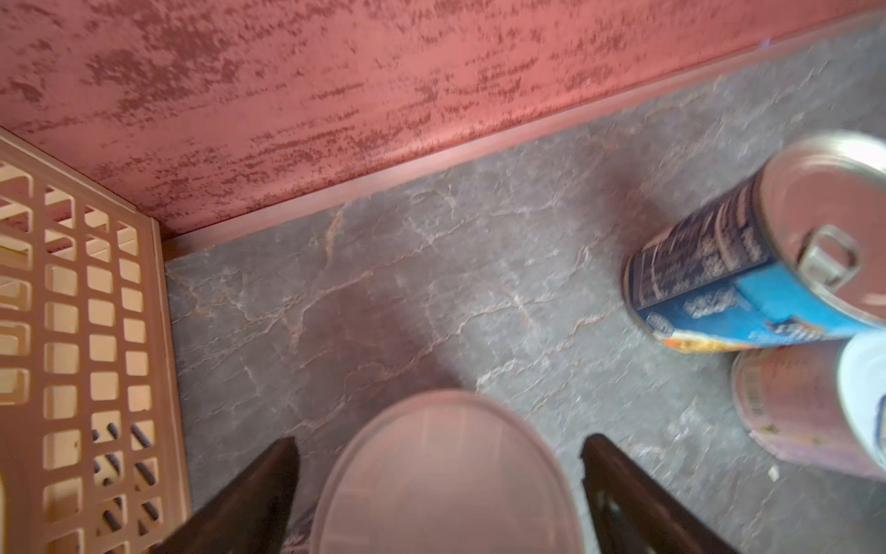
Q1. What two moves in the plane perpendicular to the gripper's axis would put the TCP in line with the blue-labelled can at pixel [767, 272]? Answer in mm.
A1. Go 144 millimetres right and 27 millimetres up.

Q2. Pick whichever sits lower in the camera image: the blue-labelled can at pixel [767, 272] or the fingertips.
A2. The fingertips are lower in the camera image.

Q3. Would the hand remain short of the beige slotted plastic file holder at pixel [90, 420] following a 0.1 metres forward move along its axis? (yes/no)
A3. No.

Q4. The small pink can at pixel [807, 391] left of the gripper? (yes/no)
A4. No.

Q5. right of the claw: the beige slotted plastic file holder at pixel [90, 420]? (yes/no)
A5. No.

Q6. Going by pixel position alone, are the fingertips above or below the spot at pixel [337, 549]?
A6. In the 2D image, the fingertips are above the spot at pixel [337, 549].

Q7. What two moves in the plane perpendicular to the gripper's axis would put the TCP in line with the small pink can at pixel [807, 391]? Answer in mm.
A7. Shift 207 millimetres right and 46 millimetres down.

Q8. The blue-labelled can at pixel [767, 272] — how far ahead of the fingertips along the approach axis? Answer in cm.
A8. 6.0 centimetres forward.

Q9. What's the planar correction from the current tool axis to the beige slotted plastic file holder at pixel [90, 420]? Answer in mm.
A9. Move 180 millimetres left and 46 millimetres down.

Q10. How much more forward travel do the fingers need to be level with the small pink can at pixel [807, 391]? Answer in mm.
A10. 66 millimetres forward.

